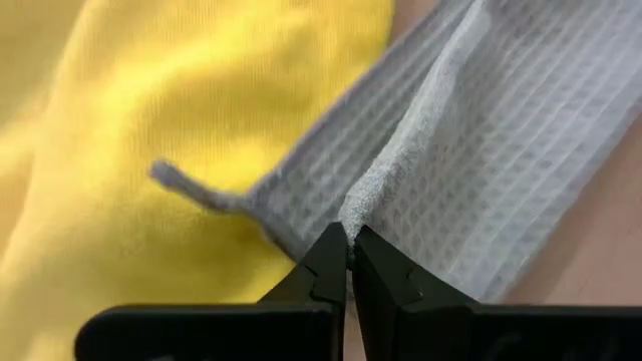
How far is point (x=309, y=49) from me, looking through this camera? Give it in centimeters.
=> 15.0cm
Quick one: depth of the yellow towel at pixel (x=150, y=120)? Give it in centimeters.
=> 12.6cm
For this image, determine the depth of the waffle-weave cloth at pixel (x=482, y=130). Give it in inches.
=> 5.7in
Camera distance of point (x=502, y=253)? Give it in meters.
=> 0.134m
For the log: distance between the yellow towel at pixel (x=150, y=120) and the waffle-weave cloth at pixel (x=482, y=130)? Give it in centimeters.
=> 14.0cm
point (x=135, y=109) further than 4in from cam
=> yes
